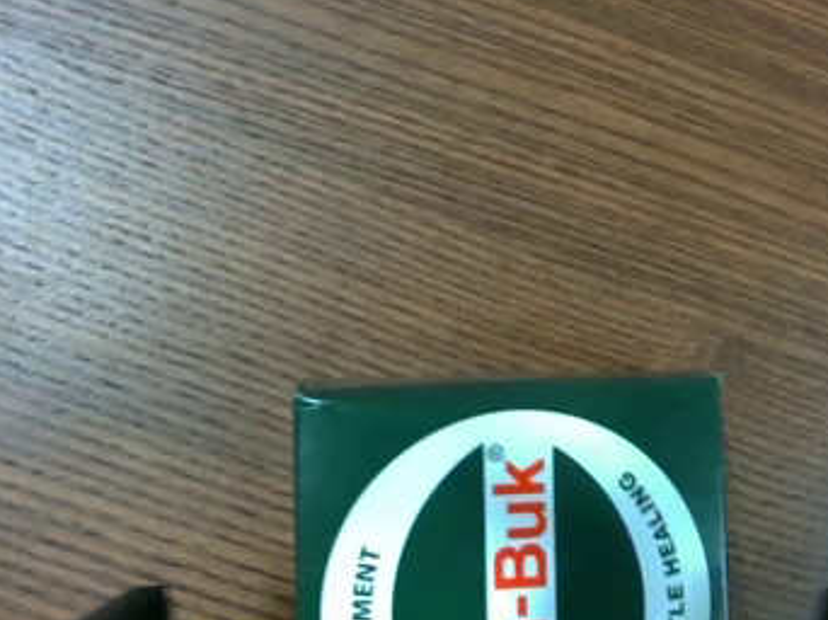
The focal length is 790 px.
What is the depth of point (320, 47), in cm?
13.6
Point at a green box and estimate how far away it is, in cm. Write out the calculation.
Location: (514, 521)
Endpoints: (299, 585), (725, 579)
Apparent span = sqrt((725 - 299)^2 + (585 - 579)^2) = 426 px
Actual span ≈ 6.1 cm
Distance from the camera = focal length * actual span / apparent span = 790 * 6.1 / 426 = 11.3 cm
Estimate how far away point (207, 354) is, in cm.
13.0
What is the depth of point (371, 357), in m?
0.134
